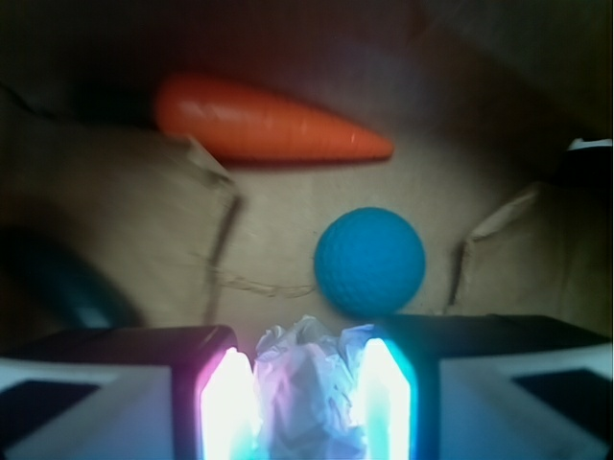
> Suppose the orange toy carrot slid a tiny bit right within the picture. Would its on-screen distance from the blue ball grow? Return JSON.
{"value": "no"}
> If the blue ball slides left in the image, does the sideways gap between it and the orange toy carrot get smaller? Return JSON.
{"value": "yes"}
